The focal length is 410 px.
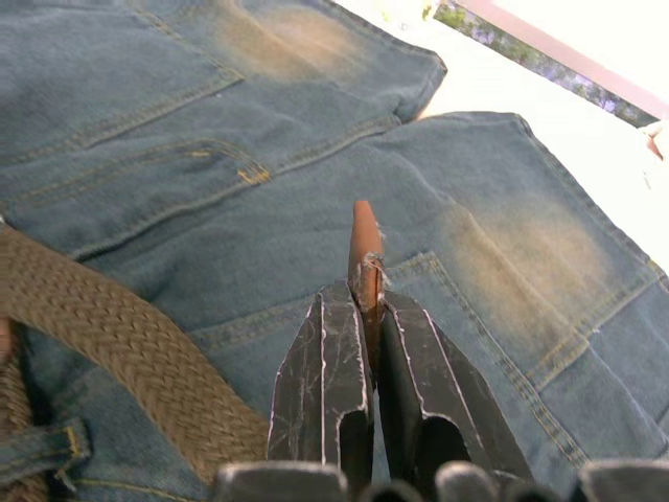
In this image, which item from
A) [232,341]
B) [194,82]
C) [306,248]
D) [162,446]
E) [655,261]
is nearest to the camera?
[162,446]

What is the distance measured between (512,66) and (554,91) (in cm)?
6.0

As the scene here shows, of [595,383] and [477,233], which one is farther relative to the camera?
[477,233]

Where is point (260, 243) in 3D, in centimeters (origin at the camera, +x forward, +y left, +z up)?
(20.6, 3.8, 0.5)

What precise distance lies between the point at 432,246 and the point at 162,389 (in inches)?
6.84

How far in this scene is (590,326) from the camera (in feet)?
0.863

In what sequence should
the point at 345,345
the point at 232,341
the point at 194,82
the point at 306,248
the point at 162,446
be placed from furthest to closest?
the point at 194,82
the point at 306,248
the point at 232,341
the point at 162,446
the point at 345,345

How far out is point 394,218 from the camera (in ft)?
0.826

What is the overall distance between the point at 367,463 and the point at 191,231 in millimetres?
157

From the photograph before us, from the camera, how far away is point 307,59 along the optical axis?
0.332 m

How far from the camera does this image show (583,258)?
1.022ft

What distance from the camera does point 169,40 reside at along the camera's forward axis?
0.285m

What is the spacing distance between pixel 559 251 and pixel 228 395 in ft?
0.880

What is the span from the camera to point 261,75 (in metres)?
0.298

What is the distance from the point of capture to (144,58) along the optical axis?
0.264 m

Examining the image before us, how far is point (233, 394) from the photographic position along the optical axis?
5.73 inches

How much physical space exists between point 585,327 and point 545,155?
18.4 cm

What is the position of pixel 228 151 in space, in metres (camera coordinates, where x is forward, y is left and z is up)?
(0.231, 0.061, 0.058)

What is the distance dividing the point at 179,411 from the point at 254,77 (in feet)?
0.792

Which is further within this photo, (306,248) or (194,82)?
(194,82)

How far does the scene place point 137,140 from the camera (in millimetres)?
215

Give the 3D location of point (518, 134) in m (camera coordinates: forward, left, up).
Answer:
(0.379, -0.172, 0.111)

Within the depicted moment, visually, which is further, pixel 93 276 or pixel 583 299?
pixel 583 299
